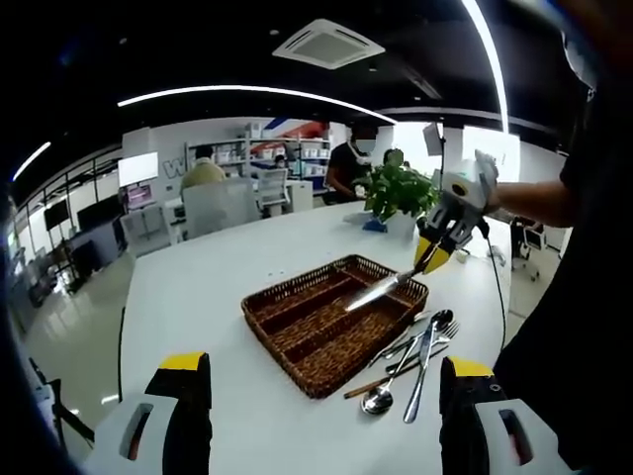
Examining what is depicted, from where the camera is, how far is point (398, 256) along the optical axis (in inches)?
27.87

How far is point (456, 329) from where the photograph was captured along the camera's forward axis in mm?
380

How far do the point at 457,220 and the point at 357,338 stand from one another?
0.910 feet

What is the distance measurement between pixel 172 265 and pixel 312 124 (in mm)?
5278

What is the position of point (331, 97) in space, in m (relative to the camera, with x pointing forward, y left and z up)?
(3.763, -0.089, 3.615)

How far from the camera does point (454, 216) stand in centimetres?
28.5

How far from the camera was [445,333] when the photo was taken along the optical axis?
37.0 cm

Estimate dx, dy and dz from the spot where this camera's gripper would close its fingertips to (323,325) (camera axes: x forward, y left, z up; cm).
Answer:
(28.4, 0.6, -9.0)

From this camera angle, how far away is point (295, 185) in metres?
2.95

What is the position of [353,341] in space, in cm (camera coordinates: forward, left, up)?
(36.8, -4.8, -16.2)

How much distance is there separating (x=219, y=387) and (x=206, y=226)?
1.03m

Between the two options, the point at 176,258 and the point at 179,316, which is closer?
the point at 179,316

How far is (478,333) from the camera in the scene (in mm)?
357

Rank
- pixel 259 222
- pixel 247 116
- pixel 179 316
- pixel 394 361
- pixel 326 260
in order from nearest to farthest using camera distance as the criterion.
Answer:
pixel 394 361
pixel 179 316
pixel 326 260
pixel 259 222
pixel 247 116

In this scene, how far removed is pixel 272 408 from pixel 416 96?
526.9cm

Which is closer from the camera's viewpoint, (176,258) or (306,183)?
(176,258)

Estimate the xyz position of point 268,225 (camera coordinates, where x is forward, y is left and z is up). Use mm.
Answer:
(1026, 302, 156)

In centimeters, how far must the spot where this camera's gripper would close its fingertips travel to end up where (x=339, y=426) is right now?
21.1

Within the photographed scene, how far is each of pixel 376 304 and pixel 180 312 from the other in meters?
0.48

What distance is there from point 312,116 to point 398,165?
187.20 inches

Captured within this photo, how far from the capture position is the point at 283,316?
0.39 meters

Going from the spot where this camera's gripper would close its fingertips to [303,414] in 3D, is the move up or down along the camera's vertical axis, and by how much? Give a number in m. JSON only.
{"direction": "down", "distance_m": 0.176}

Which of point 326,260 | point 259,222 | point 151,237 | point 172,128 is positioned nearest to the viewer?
point 326,260

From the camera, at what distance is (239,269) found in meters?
0.62

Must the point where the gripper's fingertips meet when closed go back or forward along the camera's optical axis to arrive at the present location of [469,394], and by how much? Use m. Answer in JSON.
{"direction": "back", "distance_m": 0.068}

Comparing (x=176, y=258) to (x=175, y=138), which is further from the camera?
(x=175, y=138)

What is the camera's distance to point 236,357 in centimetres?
32.4
